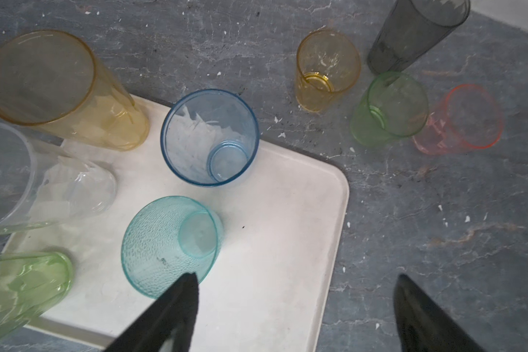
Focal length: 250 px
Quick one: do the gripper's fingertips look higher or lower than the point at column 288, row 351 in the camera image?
higher

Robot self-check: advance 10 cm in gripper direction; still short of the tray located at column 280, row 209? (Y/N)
Y

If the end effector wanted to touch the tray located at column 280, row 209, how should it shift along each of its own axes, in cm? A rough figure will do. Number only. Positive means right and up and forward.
[-3, -14, 21]

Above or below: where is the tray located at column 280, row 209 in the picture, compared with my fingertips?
above

